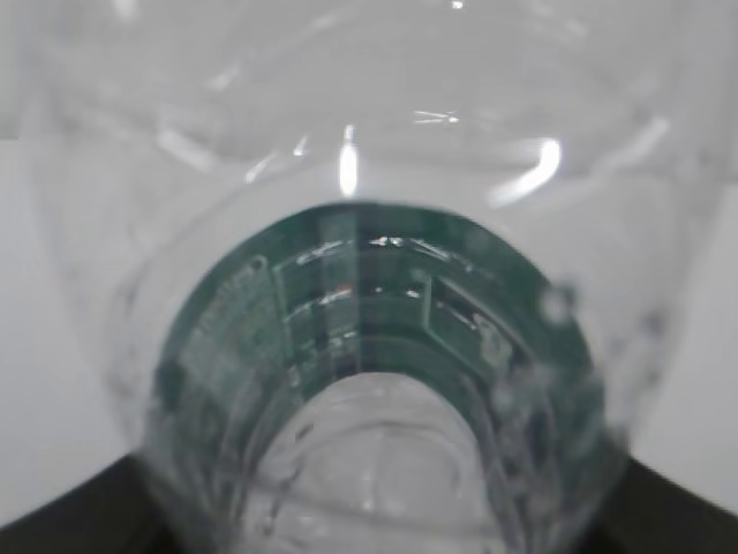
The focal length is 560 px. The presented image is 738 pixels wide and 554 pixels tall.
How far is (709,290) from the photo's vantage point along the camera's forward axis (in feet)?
0.99

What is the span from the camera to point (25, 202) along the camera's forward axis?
337 mm

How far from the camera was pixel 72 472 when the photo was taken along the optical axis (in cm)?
20.9

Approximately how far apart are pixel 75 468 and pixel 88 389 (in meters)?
0.04

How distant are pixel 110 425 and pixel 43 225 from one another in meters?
0.15

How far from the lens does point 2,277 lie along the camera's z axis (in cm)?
28.7

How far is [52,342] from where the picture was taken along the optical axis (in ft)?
0.84

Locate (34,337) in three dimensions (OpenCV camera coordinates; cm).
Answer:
(-15.3, 3.7, 25.8)

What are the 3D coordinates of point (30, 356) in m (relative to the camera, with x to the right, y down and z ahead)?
(-0.149, 0.044, 0.250)

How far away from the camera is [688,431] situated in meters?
0.23

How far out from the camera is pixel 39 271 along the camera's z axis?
0.958 ft

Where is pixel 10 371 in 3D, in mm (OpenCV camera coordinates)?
(-154, 49, 243)

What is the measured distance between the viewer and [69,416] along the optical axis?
0.23m

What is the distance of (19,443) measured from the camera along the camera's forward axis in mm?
217
